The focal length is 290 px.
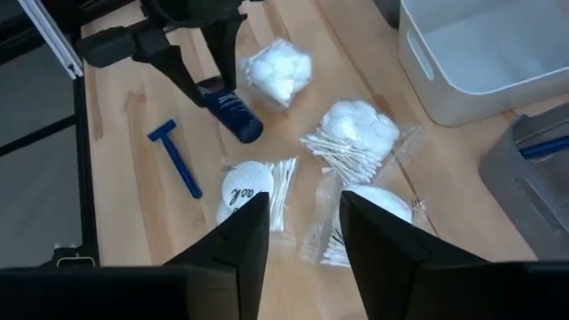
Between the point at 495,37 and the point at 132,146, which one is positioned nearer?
the point at 495,37

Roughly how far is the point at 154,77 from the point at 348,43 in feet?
0.915

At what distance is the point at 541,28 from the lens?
319 mm

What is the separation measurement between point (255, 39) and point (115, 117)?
230mm

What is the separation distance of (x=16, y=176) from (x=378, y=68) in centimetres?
195.2

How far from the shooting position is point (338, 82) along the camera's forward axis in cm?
35.6

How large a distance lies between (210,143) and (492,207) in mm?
313

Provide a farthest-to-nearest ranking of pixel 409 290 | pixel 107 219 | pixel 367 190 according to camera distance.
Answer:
pixel 107 219 > pixel 367 190 > pixel 409 290

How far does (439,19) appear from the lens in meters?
0.332

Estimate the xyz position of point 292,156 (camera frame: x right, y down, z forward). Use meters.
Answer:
(0.011, -0.002, 0.335)

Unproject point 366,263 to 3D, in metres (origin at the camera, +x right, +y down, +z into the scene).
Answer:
(0.026, 0.033, 0.090)

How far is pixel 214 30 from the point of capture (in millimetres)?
294

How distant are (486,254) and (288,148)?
220 millimetres

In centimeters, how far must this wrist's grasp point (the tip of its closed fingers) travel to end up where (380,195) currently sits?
18.6

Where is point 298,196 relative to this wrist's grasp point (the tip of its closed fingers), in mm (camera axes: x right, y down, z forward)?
(6, 22, 208)

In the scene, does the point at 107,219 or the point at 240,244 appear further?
the point at 107,219

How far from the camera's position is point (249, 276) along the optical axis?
2.67 inches

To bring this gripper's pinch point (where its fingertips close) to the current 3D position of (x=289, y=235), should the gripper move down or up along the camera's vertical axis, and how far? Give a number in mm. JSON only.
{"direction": "down", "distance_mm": 61}

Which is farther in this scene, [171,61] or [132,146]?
[132,146]

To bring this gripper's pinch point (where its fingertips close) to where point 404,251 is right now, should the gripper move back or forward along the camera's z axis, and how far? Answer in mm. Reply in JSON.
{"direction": "back", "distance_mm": 42}

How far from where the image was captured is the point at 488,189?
0.921 ft

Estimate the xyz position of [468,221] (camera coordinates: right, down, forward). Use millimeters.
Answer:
(177, 60, 275)

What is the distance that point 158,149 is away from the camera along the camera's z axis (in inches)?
14.93

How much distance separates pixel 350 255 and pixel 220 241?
0.056 m

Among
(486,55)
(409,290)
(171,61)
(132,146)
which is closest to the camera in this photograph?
(409,290)

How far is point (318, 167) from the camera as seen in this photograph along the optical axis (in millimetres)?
323

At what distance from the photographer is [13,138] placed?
5.330 feet
